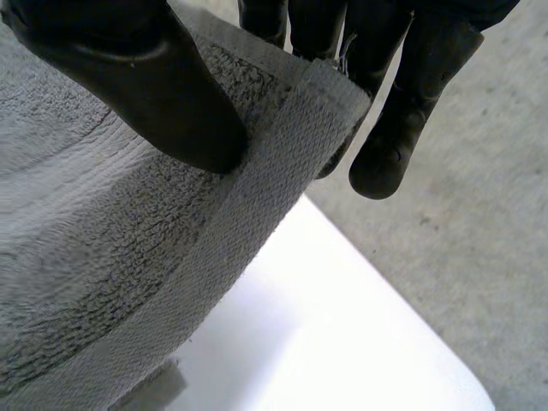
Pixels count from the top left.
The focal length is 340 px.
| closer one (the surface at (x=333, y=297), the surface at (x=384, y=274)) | the surface at (x=333, y=297) |
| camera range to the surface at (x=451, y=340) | 19.4 in |
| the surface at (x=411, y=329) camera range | 18.6 in |
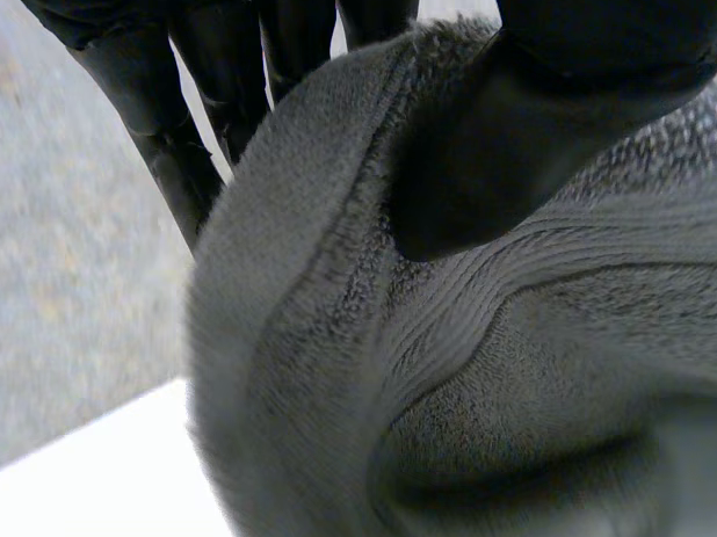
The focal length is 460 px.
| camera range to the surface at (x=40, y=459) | 20.1 in |
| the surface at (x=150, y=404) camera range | 21.9 in |
